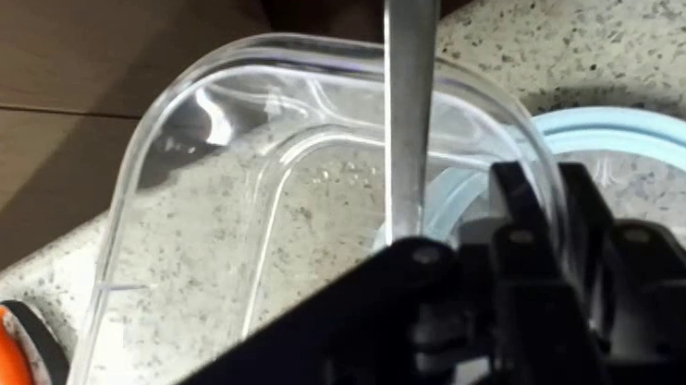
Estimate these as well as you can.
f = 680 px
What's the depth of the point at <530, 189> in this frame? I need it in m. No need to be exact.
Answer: 0.15
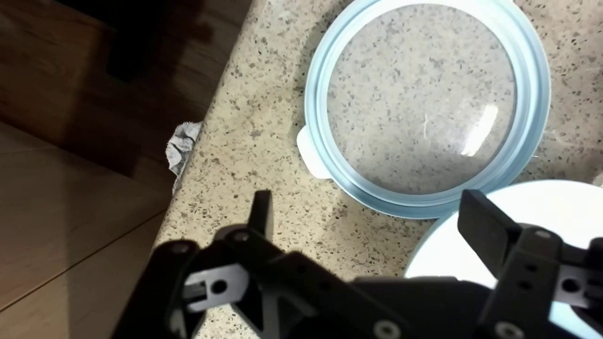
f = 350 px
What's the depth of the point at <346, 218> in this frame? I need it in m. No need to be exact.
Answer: 0.30
